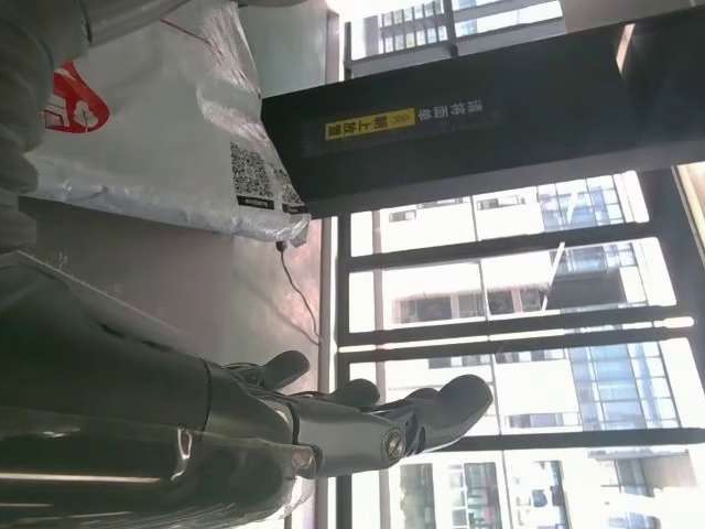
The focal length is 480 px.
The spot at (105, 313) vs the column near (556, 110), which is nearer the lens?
The spot at (105, 313) is nearer the lens.
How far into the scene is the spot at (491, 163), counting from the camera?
The camera is 0.417 metres from the spot at (491, 163).
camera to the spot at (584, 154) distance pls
Depth: 0.400 metres.
